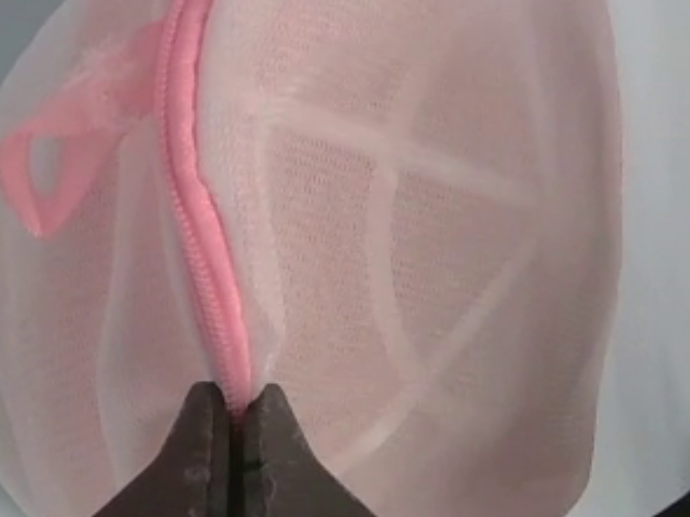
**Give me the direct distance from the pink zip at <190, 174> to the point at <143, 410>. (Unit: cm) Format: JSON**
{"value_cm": 4.0}

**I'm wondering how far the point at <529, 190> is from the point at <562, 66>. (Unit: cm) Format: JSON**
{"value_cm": 2.6}

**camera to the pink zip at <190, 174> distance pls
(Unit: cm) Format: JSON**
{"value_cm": 12.2}

